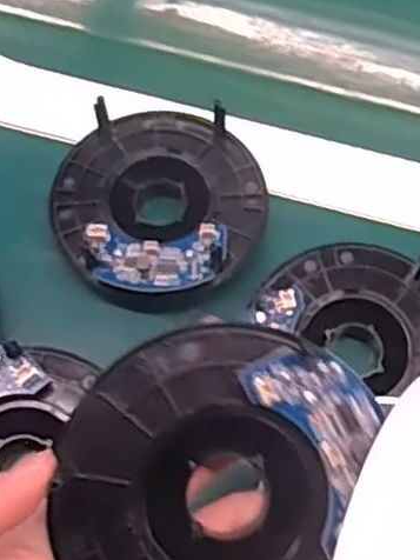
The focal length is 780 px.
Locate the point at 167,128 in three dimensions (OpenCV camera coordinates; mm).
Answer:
(-21, -76, 405)

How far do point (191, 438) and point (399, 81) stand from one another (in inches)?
11.11

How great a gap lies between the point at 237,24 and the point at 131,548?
323 mm

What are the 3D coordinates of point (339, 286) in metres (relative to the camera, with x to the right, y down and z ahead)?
(0.060, 0.003, 0.360)

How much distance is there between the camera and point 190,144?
40.1 centimetres

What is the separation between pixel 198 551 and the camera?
228 mm

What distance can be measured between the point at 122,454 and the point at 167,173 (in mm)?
195

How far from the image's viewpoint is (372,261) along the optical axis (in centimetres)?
36.5

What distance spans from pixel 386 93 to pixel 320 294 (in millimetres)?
144

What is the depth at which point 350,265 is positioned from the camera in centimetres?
36.5

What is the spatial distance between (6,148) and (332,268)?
0.602 ft

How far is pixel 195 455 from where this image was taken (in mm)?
233

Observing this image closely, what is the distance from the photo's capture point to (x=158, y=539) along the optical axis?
22.6 centimetres

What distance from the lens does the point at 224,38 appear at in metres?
0.45

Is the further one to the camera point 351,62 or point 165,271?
point 351,62

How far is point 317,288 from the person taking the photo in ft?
1.18

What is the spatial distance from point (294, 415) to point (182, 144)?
0.685 feet

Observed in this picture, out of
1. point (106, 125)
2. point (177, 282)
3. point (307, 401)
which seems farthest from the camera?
point (106, 125)

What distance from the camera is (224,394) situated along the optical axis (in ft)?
0.77

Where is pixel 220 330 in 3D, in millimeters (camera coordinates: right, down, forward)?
(3, 15, 236)

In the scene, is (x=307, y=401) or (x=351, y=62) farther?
(x=351, y=62)

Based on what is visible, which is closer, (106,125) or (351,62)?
(106,125)

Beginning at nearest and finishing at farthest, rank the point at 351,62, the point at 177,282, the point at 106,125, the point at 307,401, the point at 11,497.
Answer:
the point at 11,497 < the point at 307,401 < the point at 177,282 < the point at 106,125 < the point at 351,62
